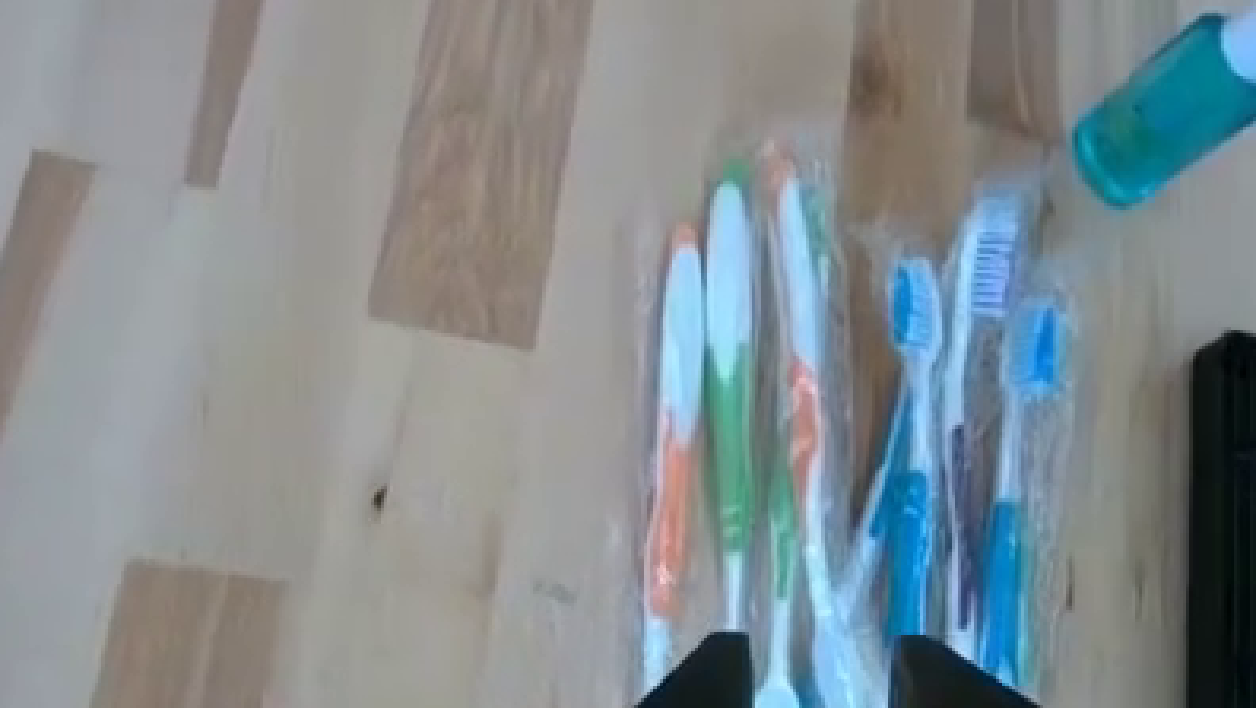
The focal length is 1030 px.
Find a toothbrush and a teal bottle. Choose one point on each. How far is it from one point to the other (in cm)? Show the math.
Toothbrush: pixel (683, 268), depth ≈ 30.9 cm
Teal bottle: pixel (1190, 96), depth ≈ 31.8 cm
Gap across the image ≈ 16.7 cm
Depth gap = 31.8 − 30.9 = 0.9 cm
Distance = √(gap across the image² + depth gap²) = √(16.7² + 0.9²) = 16.7 cm
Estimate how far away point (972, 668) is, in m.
0.096
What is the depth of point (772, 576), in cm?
30.0
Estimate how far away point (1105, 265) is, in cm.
36.1
